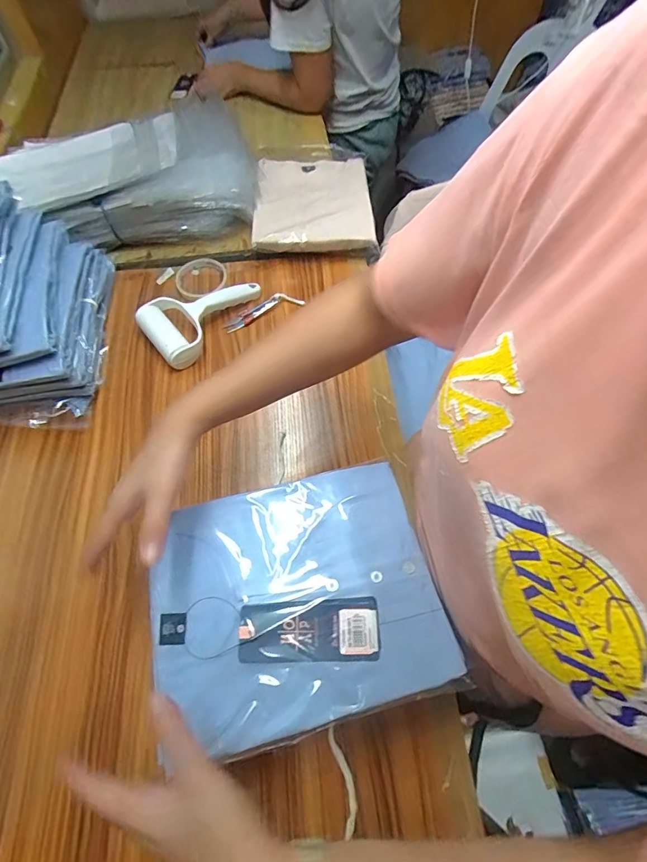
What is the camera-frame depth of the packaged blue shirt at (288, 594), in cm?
37.7
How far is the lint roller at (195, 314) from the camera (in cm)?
63.9
